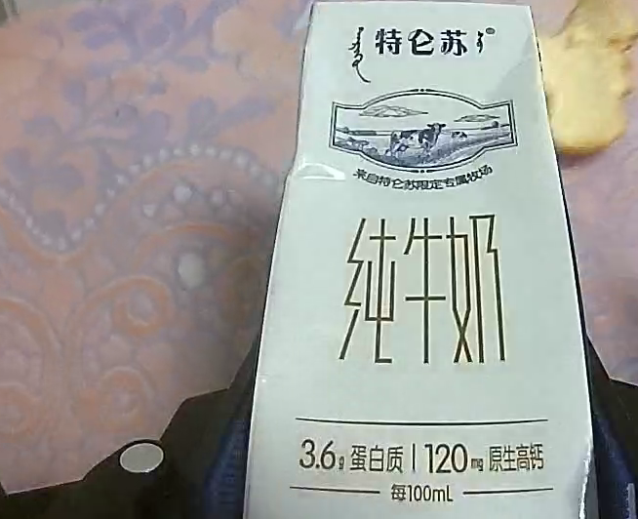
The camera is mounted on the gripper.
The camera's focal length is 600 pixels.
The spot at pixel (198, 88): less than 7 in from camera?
No
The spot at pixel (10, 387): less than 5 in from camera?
No
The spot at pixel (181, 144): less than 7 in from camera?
No
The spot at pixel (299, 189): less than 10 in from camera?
Yes
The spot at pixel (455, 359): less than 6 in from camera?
Yes
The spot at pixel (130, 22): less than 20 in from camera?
Yes
